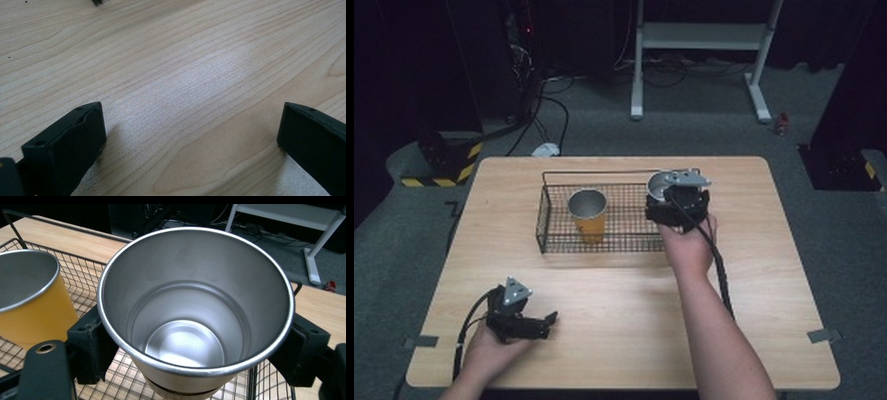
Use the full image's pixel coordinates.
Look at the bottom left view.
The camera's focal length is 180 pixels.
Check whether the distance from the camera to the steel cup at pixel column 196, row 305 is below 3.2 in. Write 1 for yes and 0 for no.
0
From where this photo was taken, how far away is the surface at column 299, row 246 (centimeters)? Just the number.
160.3
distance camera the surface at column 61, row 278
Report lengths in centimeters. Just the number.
17.6
